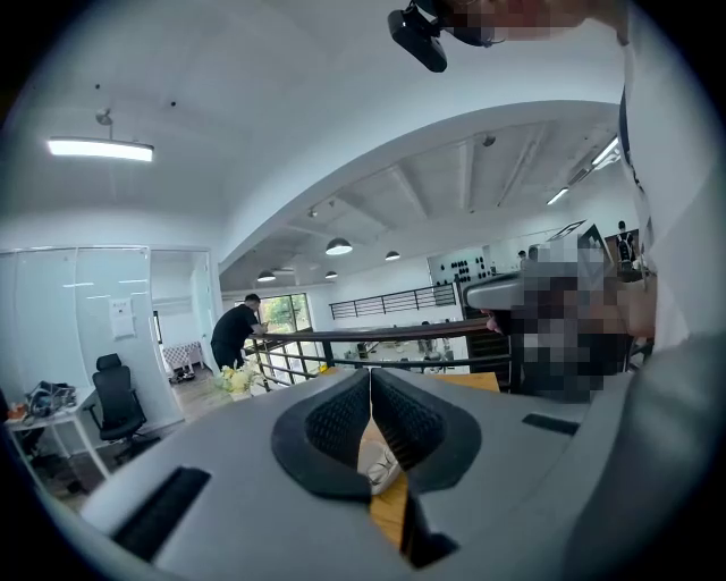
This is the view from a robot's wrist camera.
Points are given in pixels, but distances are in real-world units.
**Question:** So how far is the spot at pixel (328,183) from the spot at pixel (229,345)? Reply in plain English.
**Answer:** Somewhere around 1.95 metres.

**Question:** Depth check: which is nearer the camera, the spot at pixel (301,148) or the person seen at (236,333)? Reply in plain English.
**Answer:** The spot at pixel (301,148) is the nearer one.

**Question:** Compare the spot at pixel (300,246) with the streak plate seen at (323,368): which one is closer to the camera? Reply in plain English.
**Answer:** I can't see the streak plate here.

